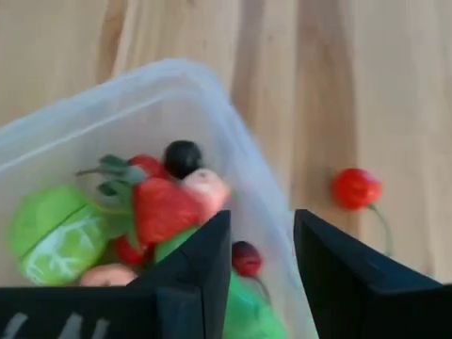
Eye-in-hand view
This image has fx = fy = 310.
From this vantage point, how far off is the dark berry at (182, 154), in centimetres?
16.9
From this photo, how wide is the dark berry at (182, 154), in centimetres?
2.2
